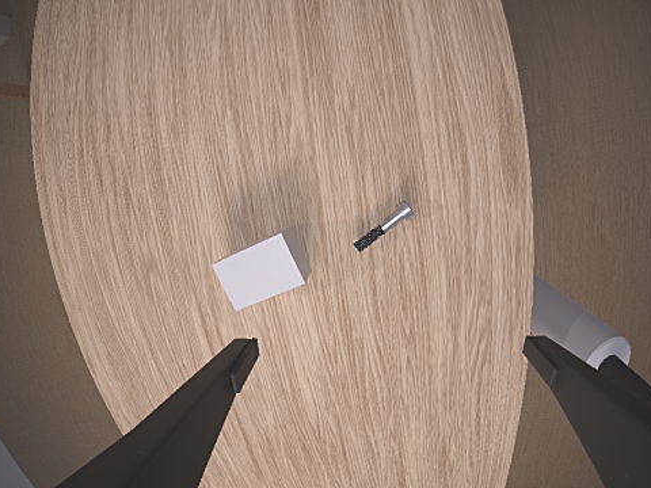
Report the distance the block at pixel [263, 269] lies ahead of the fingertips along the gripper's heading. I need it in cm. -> Approx. 19 cm.
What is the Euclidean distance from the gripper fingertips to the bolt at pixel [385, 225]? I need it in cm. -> Approx. 22 cm.
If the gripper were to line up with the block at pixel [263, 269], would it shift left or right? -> Left.
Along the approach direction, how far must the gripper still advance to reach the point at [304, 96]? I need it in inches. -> Approx. 9 in.
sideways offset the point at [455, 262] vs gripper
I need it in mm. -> 83 mm right.
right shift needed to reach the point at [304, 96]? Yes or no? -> No.
